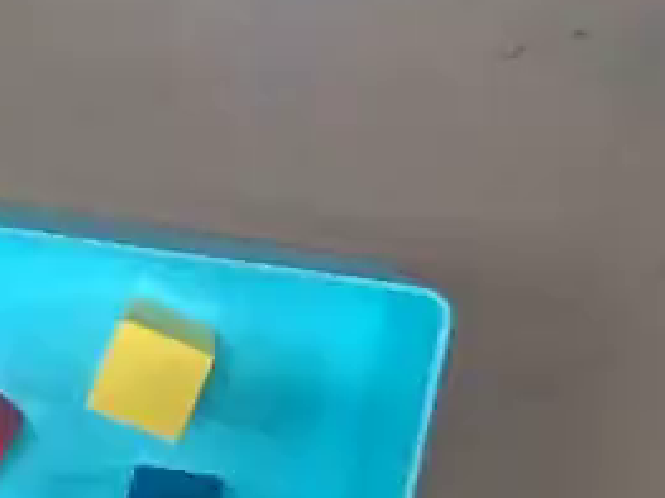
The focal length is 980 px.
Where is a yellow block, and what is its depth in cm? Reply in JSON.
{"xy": [160, 350], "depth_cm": 48.2}
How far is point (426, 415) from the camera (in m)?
0.431
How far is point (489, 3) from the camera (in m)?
0.500
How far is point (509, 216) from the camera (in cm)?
52.1
